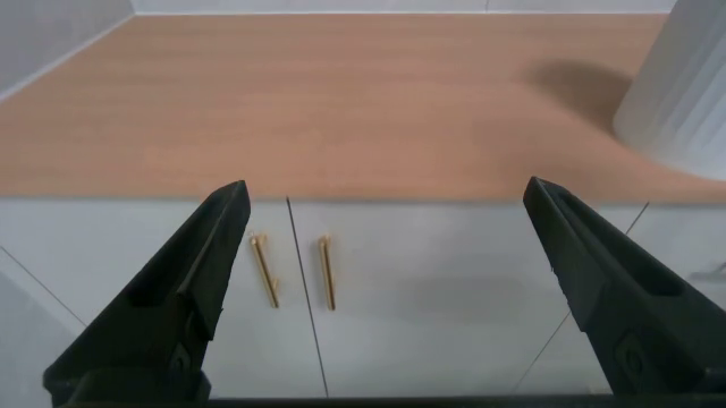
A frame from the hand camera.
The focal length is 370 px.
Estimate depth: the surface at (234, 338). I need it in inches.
28.1

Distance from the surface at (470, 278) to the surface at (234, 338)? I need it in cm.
47.2

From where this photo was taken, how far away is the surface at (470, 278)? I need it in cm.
51.8

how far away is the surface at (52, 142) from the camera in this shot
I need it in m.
0.446

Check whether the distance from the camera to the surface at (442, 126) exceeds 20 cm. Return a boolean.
True

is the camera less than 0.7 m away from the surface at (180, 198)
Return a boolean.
True

